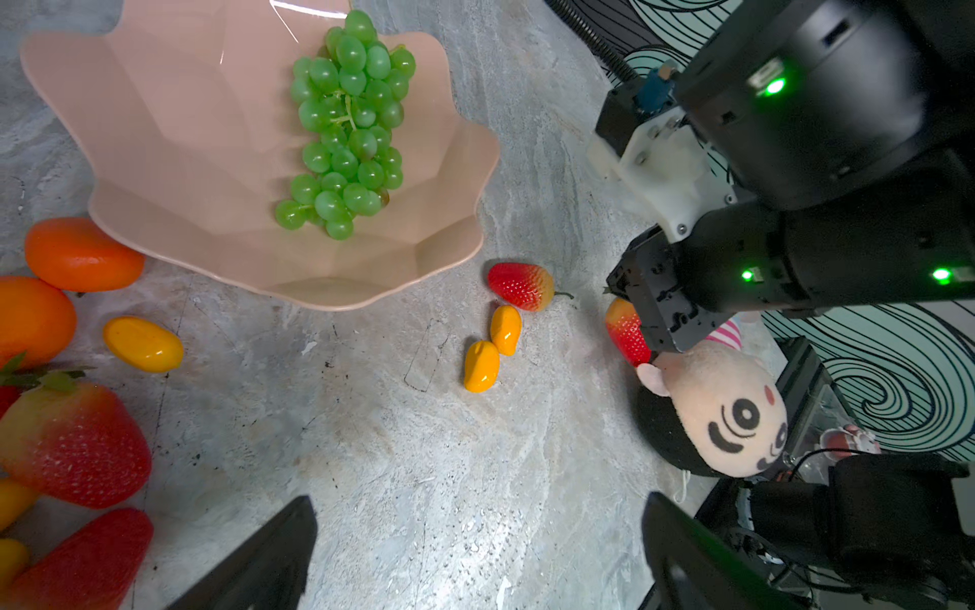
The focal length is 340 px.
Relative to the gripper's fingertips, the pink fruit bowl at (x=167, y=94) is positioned 19.1 cm left, 10.7 cm up and 18.8 cm forward.
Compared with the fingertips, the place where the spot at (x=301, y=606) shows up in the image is lower.
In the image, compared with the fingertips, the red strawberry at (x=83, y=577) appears lower.
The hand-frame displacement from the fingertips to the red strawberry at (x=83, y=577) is 16.7 cm left, 7.0 cm down and 2.3 cm forward.
